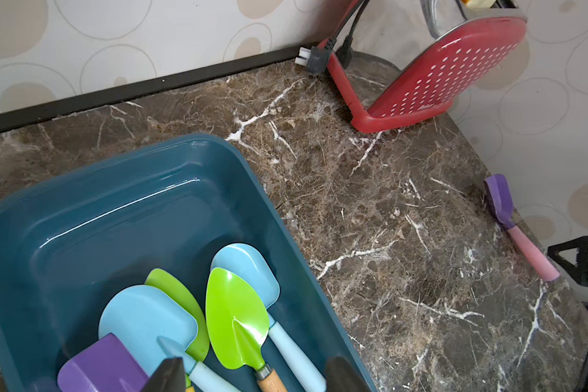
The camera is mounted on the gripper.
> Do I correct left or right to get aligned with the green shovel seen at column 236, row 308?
left
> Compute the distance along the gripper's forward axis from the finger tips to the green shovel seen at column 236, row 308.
162 millimeters
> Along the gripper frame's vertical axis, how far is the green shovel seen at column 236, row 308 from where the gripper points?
135 millimeters down
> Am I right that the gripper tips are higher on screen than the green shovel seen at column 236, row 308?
no
